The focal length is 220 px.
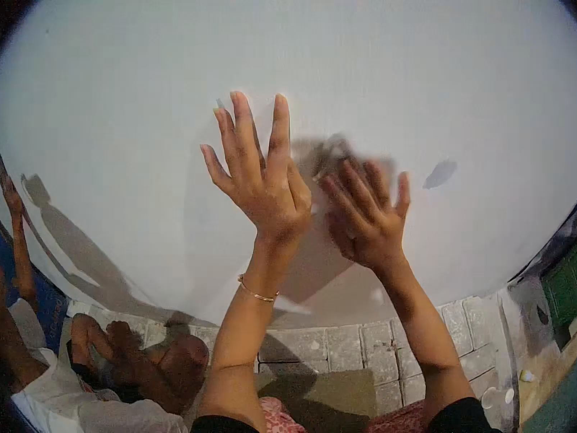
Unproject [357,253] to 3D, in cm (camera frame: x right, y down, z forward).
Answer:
(8.7, 4.7, 27.0)

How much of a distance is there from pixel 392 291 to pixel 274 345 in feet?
1.593

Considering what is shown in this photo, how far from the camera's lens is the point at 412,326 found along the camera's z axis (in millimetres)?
258

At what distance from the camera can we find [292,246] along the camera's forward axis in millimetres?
248

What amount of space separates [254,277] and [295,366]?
19.25 inches

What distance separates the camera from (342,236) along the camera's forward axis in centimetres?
26.5

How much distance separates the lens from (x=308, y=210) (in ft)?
0.722

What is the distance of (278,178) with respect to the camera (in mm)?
192

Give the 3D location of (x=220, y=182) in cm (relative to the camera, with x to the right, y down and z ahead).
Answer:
(-6.9, -3.4, 21.6)

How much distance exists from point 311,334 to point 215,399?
1.494 feet

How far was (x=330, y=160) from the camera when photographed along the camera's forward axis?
216 mm

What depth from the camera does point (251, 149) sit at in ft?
0.603

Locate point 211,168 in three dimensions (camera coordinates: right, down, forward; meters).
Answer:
(-0.077, -0.049, 0.211)

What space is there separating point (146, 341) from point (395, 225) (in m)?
0.873

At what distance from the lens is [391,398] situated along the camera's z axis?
1.446ft

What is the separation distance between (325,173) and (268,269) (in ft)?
0.406

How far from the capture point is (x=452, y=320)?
0.571m
